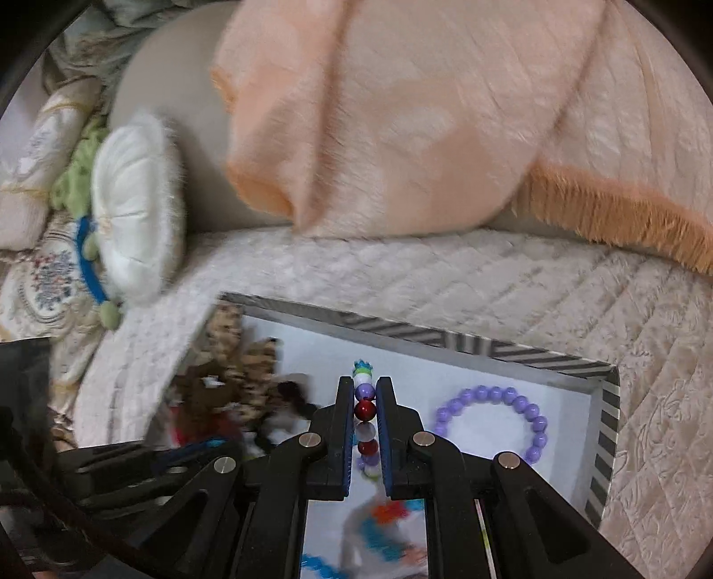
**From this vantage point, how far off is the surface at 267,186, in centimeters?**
Around 28.2 centimeters.

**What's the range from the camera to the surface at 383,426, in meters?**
Around 0.086 meters.

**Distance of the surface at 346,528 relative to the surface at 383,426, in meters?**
My estimate is 0.106 meters.

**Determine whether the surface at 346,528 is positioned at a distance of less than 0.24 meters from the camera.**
yep

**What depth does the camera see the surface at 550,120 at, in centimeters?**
The depth is 11.0 centimeters.

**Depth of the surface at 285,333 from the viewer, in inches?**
Its depth is about 9.4 inches.

